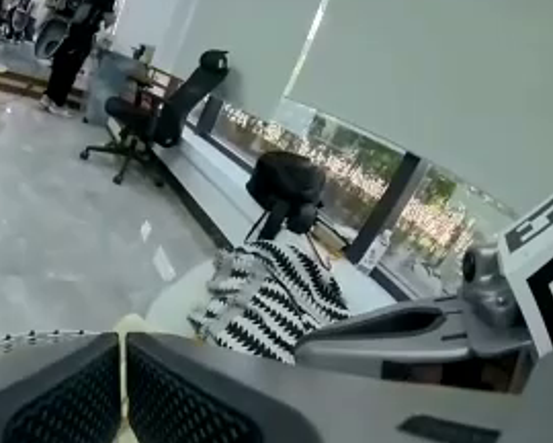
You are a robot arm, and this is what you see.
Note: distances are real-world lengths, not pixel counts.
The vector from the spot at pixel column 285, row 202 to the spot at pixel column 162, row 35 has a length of 8 feet.
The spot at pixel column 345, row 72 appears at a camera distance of 5 feet.
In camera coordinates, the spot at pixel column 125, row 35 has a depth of 11 feet.
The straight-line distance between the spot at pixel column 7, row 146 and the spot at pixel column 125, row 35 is 10 feet.
